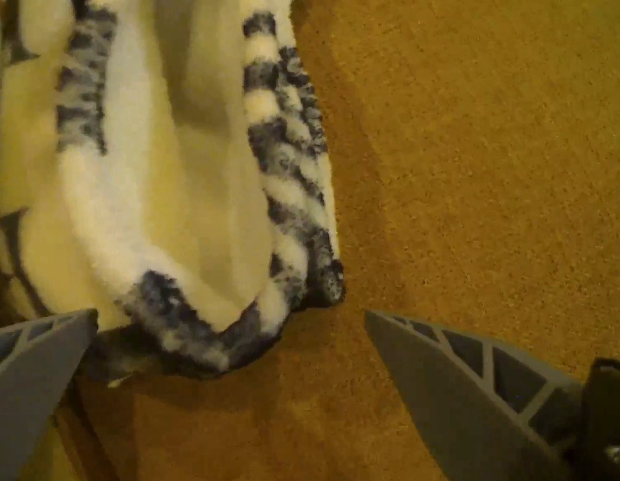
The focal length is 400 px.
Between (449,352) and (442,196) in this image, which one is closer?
(449,352)

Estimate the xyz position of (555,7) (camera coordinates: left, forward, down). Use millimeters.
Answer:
(-124, 184, -111)

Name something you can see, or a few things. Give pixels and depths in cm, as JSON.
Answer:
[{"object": "blanket", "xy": [168, 144], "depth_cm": 13.1}]

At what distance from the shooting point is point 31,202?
0.441ft

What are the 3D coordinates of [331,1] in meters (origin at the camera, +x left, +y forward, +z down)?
(-0.013, 0.186, -0.115)

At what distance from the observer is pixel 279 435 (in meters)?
0.180

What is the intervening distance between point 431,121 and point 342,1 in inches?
2.85

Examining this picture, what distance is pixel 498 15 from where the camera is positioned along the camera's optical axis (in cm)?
18.3

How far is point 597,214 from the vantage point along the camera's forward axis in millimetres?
179

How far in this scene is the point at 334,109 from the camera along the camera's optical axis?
182mm

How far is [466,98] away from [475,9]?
4.7cm

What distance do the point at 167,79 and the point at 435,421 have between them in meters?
0.132

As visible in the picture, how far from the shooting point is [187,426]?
185 mm

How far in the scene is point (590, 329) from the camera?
0.177m

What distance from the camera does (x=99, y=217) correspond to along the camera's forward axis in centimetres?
10.4

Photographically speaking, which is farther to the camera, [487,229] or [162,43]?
[487,229]

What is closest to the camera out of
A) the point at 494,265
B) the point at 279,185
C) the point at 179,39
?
the point at 279,185

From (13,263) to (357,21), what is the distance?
18.8 centimetres
